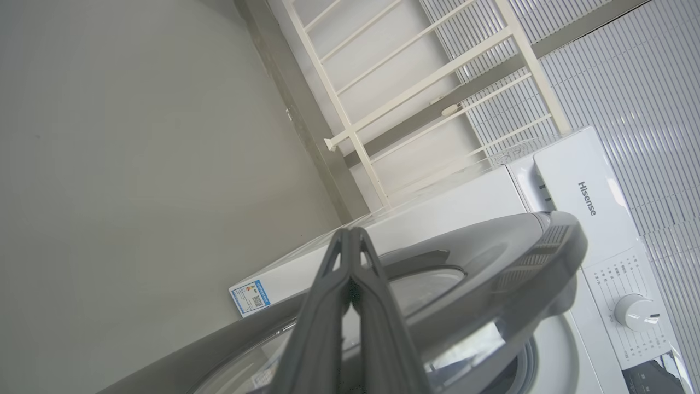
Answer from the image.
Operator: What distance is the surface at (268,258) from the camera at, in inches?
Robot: approx. 32.3 in
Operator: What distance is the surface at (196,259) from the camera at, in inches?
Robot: approx. 24.8 in
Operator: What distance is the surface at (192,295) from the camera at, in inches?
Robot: approx. 23.5 in
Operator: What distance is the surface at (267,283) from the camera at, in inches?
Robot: approx. 23.4 in
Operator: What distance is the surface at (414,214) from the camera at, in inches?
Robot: approx. 16.5 in
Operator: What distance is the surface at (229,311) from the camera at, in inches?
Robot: approx. 26.0 in
